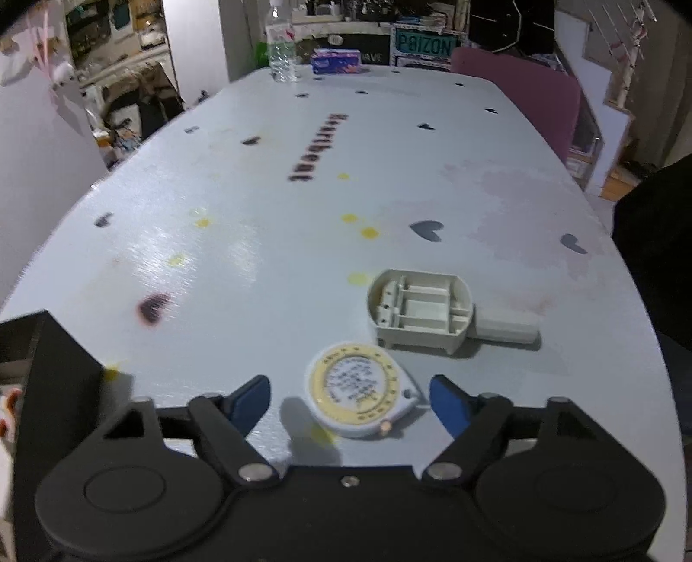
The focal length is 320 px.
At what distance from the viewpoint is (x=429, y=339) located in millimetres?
173

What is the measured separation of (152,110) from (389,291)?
1.512 m

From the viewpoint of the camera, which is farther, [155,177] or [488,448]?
[155,177]

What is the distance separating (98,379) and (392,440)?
0.194 metres

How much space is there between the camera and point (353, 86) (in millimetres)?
558

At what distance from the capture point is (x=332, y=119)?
427mm

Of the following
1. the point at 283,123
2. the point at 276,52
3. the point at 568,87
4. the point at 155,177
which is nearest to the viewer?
the point at 155,177

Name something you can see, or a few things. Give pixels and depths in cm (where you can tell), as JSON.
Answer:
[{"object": "handle", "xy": [507, 326], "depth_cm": 17.5}, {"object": "water bottle", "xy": [281, 43]}, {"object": "pink chair", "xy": [519, 91], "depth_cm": 117.9}, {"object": "round yellow-and-white tape measure", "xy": [361, 394], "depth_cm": 15.3}]

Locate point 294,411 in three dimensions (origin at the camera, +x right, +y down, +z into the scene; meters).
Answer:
(-0.032, 0.061, 0.165)

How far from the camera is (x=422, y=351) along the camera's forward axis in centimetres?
18.6

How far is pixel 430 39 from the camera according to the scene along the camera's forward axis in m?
1.261

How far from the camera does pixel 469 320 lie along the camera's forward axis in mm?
170

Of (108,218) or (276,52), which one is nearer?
(108,218)

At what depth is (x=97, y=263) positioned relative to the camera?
24.4cm

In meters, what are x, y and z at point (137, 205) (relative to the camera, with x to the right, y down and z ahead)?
(-0.252, -0.110, 0.302)

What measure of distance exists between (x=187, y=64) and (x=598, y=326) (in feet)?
7.751

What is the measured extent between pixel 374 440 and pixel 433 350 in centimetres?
6.5

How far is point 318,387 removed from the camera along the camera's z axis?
0.156 meters
